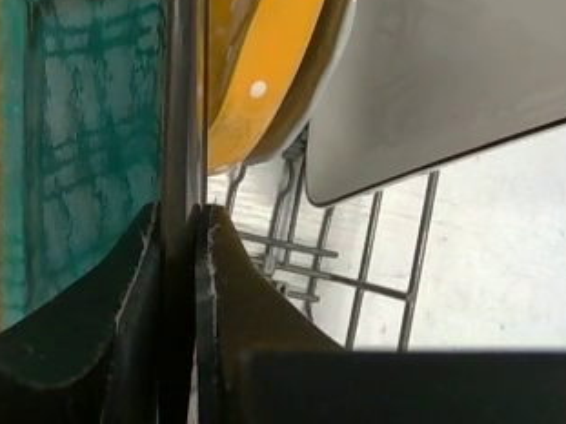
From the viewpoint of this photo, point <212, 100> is 10.0 in away.
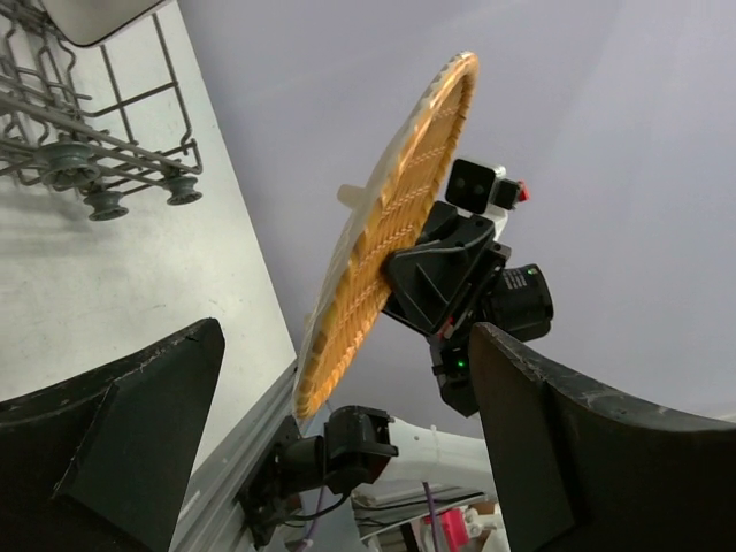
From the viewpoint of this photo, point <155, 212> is 19.0 in away.
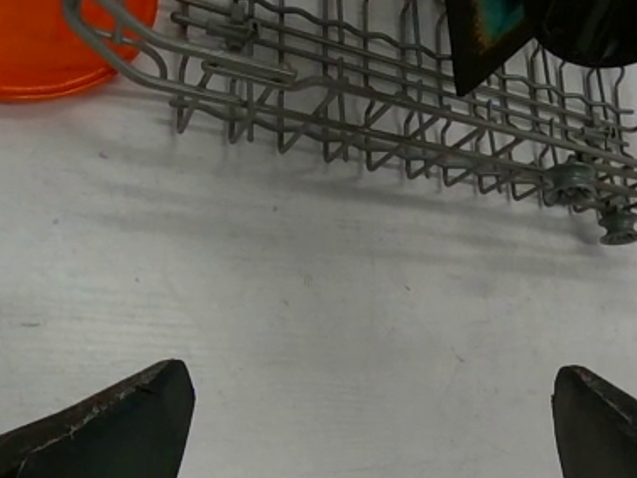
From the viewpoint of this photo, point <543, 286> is 17.9 in away.
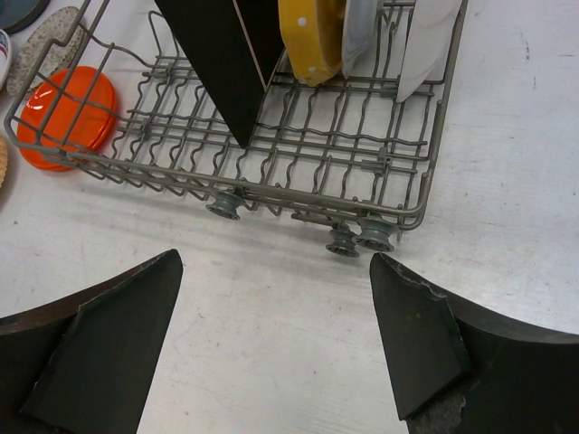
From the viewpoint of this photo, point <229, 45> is 10.8 in away.
